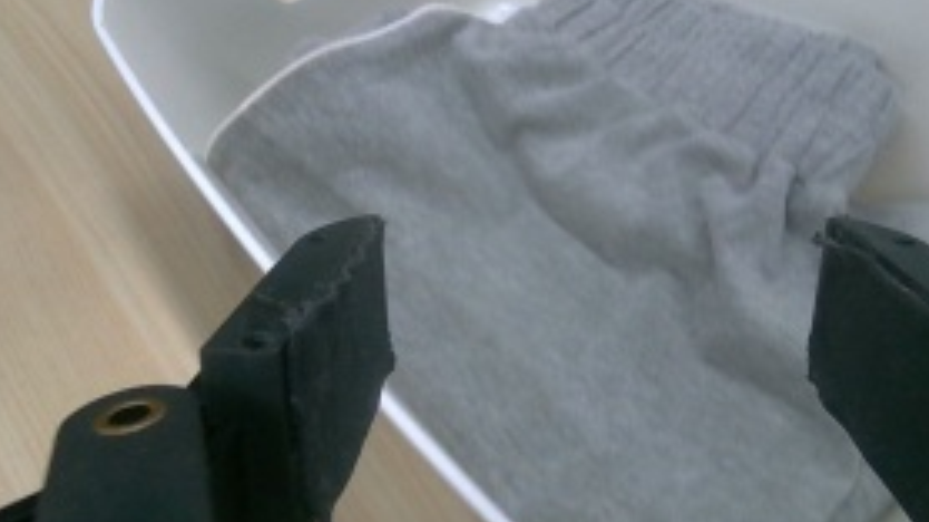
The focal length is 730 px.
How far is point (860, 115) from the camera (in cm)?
22.9
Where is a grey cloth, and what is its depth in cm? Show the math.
Position in the image: (606, 185)
Opposite edges: (453, 11), (874, 510)
Apparent size = sqrt((874 - 453)^2 + (510 - 11)^2) = 653 px
Real size: about 21.6 cm
Depth = focal length * real size / apparent size = 730 * 21.6 / 653 = 24.1 cm
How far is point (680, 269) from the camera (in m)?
0.241
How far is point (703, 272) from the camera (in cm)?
23.5
